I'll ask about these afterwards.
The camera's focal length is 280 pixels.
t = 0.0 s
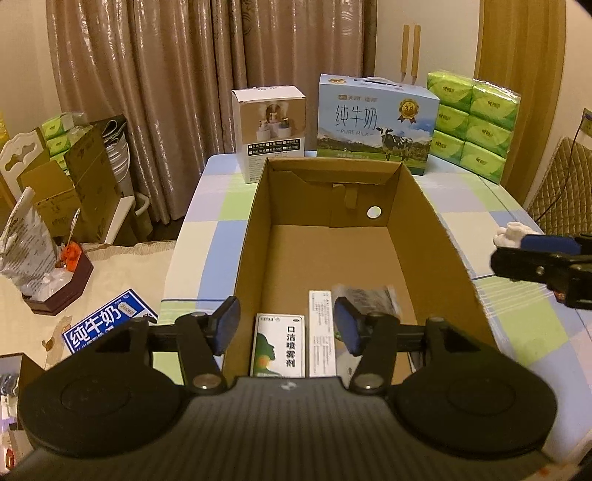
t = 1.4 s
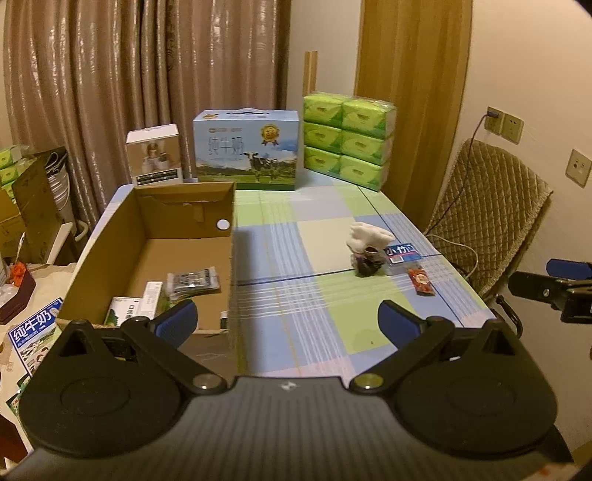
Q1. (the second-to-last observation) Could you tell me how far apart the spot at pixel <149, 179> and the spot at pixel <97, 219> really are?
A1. 63.2 centimetres

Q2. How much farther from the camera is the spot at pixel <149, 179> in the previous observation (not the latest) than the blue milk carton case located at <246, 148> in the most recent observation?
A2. 78.3 centimetres

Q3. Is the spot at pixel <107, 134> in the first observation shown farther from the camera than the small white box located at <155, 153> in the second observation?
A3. yes

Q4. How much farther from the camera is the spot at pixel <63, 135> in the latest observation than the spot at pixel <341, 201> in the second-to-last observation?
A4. 70.1 centimetres

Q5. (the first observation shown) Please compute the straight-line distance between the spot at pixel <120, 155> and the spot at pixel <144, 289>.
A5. 84.1 centimetres

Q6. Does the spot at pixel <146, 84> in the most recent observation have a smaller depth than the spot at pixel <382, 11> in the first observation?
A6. no

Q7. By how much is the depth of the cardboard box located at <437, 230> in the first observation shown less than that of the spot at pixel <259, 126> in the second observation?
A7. 37.0 centimetres

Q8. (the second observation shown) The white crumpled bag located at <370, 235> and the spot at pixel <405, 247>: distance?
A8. 9.5 centimetres

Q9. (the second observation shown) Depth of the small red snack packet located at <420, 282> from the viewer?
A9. 47.4 centimetres

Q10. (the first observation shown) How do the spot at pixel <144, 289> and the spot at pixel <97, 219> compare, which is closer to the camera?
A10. the spot at pixel <144, 289>

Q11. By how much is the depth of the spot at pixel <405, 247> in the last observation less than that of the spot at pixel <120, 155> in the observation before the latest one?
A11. 62.3 centimetres

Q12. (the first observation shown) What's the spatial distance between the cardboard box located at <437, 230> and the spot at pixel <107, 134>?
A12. 136.7 centimetres

